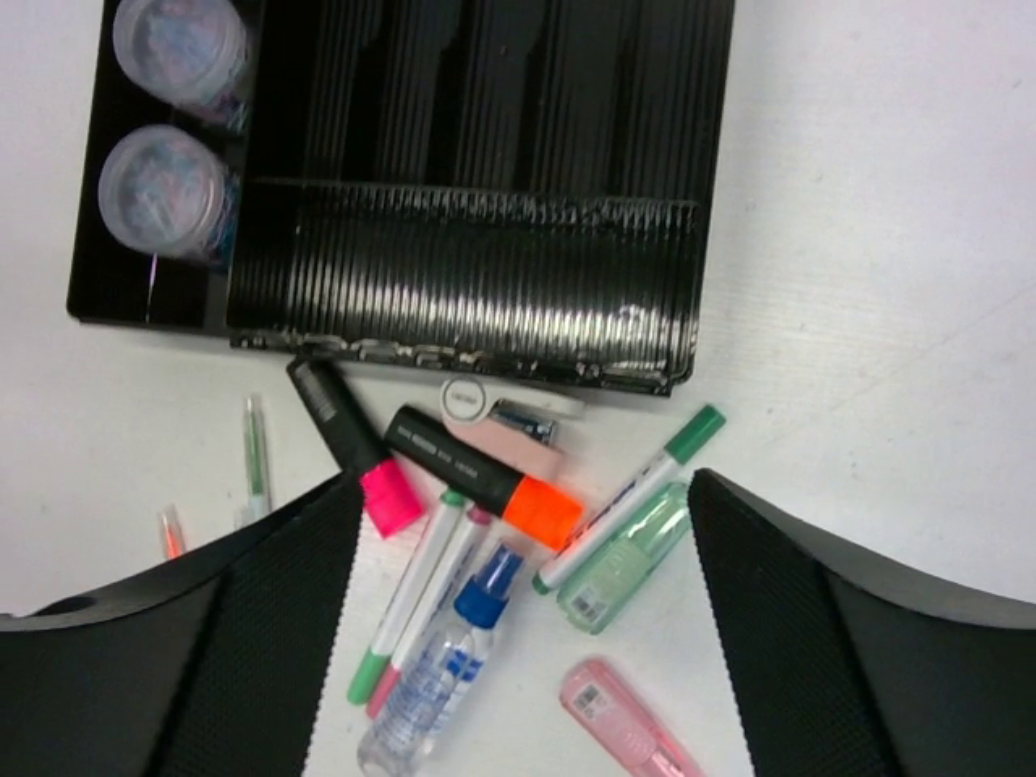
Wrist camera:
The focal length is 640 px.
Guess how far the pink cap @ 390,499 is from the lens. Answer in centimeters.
31.5
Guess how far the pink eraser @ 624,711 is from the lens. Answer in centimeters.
29.6
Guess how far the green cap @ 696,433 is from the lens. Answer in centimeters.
29.6
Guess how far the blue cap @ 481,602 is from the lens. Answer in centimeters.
29.6
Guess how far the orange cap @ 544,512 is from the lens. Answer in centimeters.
30.1
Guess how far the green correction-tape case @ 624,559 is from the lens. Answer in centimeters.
29.7
